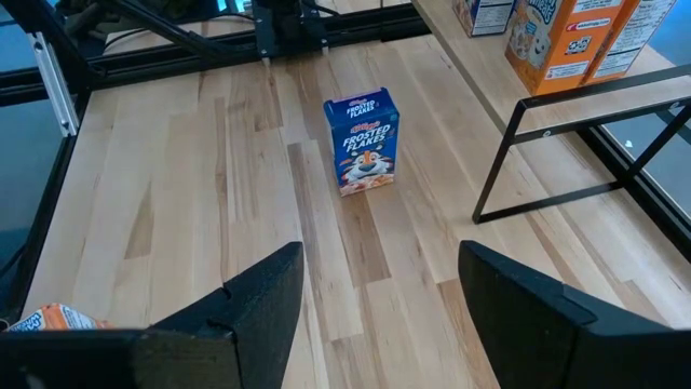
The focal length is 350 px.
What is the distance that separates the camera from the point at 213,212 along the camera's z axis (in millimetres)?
448

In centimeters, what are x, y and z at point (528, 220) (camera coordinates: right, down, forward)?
(21.2, 3.1, 42.1)

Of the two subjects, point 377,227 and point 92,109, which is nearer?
point 377,227

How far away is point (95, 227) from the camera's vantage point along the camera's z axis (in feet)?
1.452

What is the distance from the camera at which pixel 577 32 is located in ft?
0.905

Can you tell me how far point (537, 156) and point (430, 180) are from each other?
0.509 ft

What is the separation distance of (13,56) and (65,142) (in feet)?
0.916

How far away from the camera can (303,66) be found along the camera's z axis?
61.7 centimetres

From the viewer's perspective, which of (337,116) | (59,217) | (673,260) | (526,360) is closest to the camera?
(526,360)

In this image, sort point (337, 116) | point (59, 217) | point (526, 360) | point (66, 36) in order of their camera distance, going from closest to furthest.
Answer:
1. point (526, 360)
2. point (337, 116)
3. point (59, 217)
4. point (66, 36)

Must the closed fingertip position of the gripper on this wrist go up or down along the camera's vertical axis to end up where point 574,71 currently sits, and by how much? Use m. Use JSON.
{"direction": "up", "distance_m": 0.129}

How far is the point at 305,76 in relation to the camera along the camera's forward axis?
0.601 meters

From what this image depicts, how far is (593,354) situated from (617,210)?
1.533ft

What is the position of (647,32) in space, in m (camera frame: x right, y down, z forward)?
(0.251, -0.139, 0.296)

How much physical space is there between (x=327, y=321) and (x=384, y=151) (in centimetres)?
19.8

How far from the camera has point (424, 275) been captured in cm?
38.8

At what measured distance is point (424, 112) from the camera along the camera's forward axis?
1.762ft

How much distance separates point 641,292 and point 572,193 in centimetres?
13.0

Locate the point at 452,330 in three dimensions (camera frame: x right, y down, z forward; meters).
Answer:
(0.102, 0.136, 0.353)

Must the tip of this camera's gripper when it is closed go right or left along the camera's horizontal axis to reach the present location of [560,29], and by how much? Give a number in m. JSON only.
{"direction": "right", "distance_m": 0.154}

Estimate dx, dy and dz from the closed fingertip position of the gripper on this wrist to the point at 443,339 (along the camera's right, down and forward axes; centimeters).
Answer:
(8.0, 12.5, 23.9)

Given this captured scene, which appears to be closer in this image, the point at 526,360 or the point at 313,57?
the point at 526,360

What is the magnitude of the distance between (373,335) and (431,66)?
1.493ft

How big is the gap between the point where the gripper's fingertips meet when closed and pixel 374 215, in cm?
32.6

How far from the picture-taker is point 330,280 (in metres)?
0.390

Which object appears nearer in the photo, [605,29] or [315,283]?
[605,29]

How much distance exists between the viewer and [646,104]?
1.034 ft
